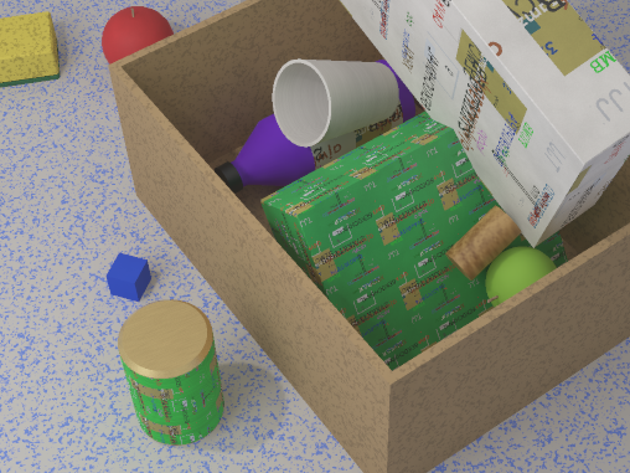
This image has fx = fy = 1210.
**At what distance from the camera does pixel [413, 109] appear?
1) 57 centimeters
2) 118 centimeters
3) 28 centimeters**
2

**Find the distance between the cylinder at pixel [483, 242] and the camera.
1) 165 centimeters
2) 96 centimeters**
2

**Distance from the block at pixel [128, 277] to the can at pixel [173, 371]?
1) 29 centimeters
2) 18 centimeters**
2

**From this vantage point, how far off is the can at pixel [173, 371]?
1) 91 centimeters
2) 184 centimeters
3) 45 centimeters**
1

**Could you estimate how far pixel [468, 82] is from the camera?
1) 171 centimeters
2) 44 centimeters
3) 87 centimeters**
3

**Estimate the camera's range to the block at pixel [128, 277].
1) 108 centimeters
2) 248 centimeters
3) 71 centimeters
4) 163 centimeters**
1

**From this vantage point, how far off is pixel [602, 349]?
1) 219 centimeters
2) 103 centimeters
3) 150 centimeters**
2

